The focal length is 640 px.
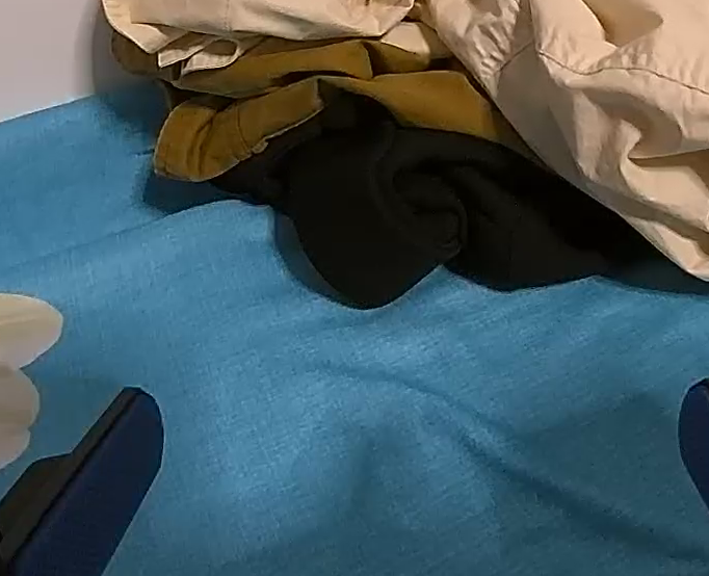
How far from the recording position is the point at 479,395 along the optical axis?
0.773 ft

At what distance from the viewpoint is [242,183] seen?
1.014ft

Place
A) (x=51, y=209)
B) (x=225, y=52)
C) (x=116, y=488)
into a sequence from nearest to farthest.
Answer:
(x=116, y=488) → (x=225, y=52) → (x=51, y=209)

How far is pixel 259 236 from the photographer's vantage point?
303 millimetres

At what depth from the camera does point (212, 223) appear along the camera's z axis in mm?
307

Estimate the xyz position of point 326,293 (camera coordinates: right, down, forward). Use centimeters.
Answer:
(-1.2, 0.3, 27.7)

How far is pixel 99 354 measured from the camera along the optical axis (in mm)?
252

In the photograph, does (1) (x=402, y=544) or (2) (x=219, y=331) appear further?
(2) (x=219, y=331)

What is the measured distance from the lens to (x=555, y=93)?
235 millimetres

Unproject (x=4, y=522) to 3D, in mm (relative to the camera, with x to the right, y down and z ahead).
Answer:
(-49, 34, 75)

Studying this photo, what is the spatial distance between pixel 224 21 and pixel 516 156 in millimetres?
144

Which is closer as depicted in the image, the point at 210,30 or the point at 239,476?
the point at 239,476

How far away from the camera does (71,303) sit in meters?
0.27

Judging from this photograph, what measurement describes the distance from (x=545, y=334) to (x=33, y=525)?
0.719 feet

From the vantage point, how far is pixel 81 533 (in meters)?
0.08

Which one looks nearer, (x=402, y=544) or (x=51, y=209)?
(x=402, y=544)

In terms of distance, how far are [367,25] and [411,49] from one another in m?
0.02

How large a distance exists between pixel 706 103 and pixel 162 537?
0.829 ft

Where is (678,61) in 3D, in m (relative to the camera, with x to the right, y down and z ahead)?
(0.126, -0.086, 0.212)

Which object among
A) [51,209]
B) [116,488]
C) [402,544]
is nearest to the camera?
[116,488]

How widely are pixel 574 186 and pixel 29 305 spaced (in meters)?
0.25

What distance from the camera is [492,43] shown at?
10.02 inches

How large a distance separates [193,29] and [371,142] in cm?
10.1
